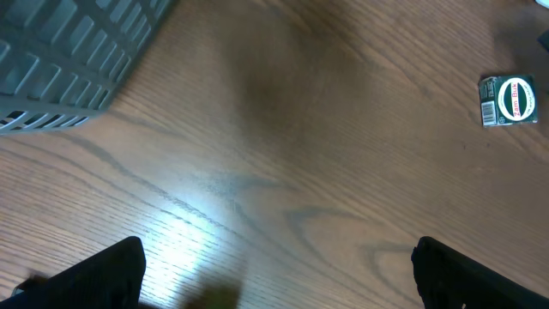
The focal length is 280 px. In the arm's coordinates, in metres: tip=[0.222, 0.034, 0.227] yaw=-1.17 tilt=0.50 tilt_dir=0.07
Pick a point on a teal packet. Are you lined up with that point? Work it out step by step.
Teal packet: pixel (506, 91)
Spot straight below the gripper: (240, 185)
Gap right in the picture ≈ 0.336 m
Gap up in the picture ≈ 0.122 m
Picture right, in the arm's axes = (cos(yaw), sin(yaw)) = (cos(-1.17), sin(-1.17)) = (0.390, -0.921)
Picture up, in the arm's axes = (-sin(yaw), cos(yaw)) = (0.921, 0.390)
Move = gap right × picture right + gap up × picture up = 0.336 × (0.390, -0.921) + 0.122 × (0.921, 0.390) = (0.243, -0.262) m
New position = tip + move = (0.222, 0.034) + (0.243, -0.262) = (0.465, -0.228) m
Distance to move = √(0.243² + (-0.262)²) = 0.357 m
Lined up (within 0.02 m)? 0.357 ≥ 0.02, so no
